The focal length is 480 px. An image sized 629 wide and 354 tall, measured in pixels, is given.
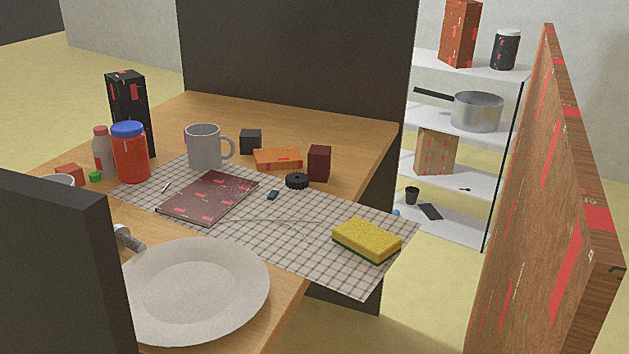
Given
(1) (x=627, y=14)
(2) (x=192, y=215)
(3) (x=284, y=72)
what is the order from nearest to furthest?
(2) (x=192, y=215)
(3) (x=284, y=72)
(1) (x=627, y=14)

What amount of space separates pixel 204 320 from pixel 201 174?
46.5 cm

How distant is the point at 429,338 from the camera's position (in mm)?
1670

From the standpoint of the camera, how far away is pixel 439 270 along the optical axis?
200.2 centimetres

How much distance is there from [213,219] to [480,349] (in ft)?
2.11

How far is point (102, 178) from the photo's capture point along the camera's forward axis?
41.72 inches

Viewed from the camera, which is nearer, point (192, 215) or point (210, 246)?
point (210, 246)

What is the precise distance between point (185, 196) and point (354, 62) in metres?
0.65

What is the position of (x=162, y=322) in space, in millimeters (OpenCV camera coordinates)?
(-218, 209, 683)

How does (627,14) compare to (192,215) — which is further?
(627,14)

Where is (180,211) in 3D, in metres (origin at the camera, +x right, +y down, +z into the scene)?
(-0.261, 0.066, 0.934)

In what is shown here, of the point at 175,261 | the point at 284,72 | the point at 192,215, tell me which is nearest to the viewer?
the point at 175,261

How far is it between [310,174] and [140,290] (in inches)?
17.98

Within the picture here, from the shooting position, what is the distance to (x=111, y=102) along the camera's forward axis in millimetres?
1092

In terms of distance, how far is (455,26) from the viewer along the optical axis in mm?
1862

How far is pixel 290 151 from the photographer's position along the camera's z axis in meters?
1.16

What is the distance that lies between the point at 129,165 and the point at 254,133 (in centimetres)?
30.8

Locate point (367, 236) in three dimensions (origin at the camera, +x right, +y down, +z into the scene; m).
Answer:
(0.093, 0.104, 0.851)

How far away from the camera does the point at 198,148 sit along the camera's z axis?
1077mm

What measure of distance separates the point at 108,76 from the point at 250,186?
400 mm

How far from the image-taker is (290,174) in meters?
1.06

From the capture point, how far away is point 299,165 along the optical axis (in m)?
1.12

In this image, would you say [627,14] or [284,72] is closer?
[284,72]
